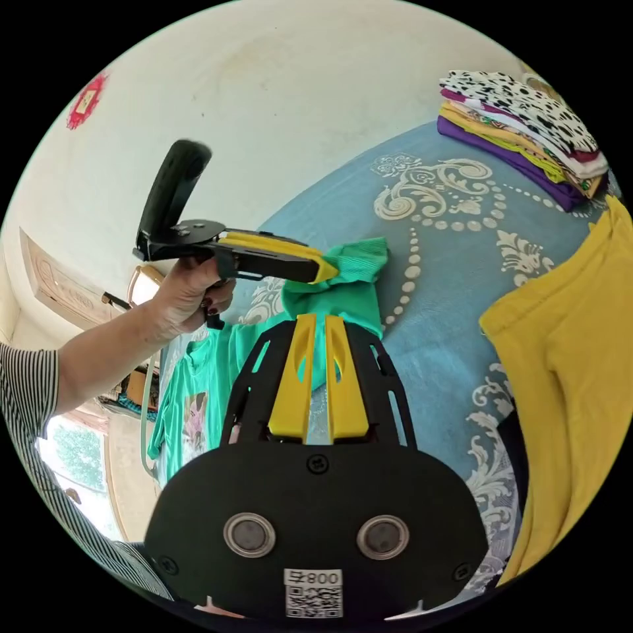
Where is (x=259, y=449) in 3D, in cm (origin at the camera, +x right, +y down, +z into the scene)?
(-1.8, 3.9, 4.7)

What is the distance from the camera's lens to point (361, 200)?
1.162 ft

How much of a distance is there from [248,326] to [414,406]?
364 mm

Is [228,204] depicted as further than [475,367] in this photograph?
Yes

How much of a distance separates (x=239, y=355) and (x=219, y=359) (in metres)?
0.085

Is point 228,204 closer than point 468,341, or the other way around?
point 468,341

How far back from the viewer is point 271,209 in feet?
2.020

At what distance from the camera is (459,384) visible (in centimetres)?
14.4

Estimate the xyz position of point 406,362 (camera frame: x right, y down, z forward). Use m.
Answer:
(0.098, 0.047, 0.189)

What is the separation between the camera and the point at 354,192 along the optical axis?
15.01 inches

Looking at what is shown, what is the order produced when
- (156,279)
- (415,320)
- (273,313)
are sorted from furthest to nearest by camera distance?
(156,279) → (273,313) → (415,320)

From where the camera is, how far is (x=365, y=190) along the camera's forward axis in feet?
1.176

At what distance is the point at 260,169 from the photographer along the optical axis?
0.479 meters

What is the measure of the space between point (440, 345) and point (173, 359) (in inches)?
44.20

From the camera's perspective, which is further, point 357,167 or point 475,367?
point 357,167

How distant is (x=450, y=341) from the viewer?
16.8 cm

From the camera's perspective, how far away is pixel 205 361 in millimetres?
506

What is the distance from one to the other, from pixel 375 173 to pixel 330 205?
0.149 meters

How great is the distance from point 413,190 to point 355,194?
146 millimetres

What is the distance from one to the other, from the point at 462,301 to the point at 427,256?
3.22 inches

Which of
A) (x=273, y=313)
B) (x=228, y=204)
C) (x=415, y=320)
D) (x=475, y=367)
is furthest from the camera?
(x=228, y=204)

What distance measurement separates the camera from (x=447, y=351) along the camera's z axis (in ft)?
0.545

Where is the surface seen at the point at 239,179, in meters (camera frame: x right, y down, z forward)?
(-0.270, -0.484, 0.494)
